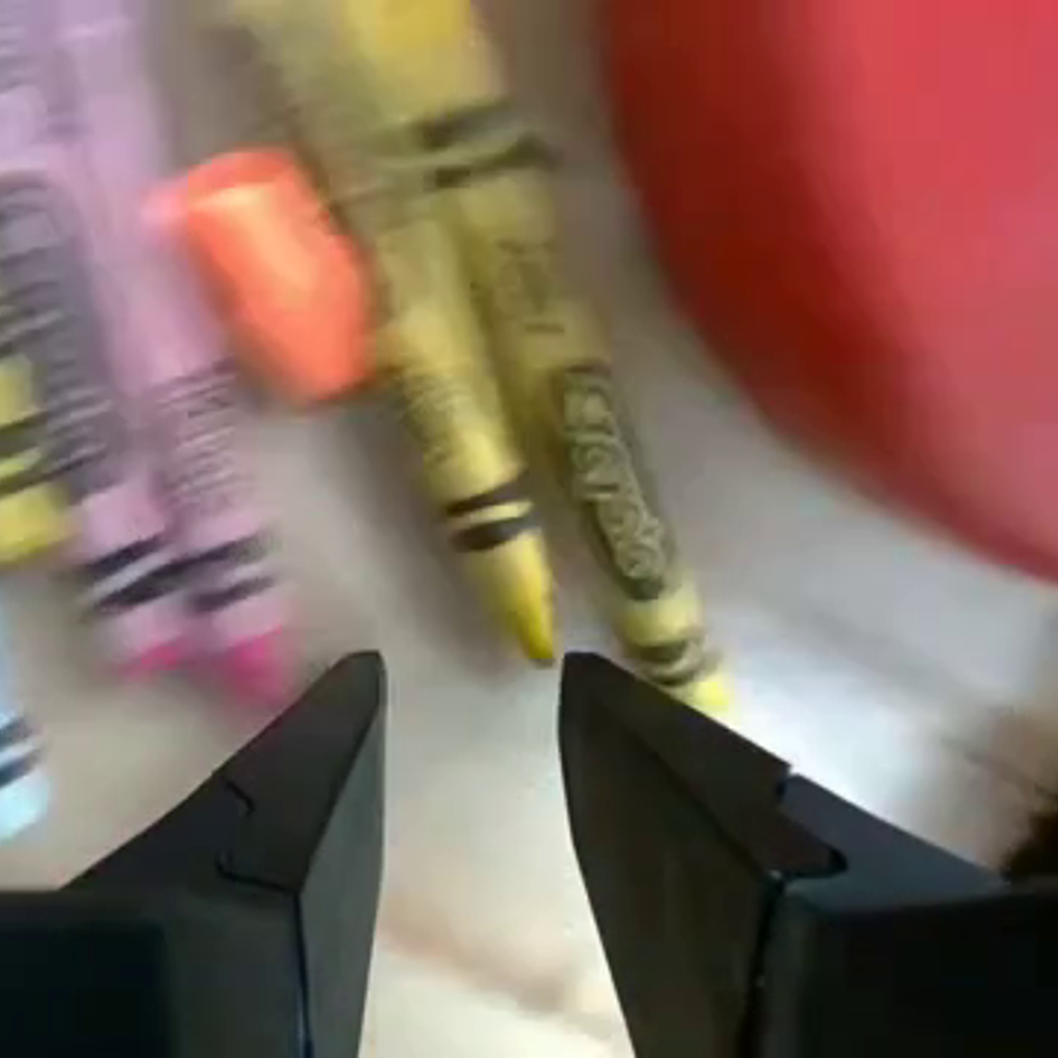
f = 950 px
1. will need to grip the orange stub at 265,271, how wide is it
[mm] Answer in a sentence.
To grasp the orange stub at 265,271, the gripper must open about 14 mm.
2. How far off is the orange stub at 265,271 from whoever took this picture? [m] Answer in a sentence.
The camera sees the orange stub at 265,271 at a depth of 0.088 m.
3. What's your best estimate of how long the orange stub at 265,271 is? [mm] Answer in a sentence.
In the real world, the longest dimension of the orange stub at 265,271 is about 25 mm.
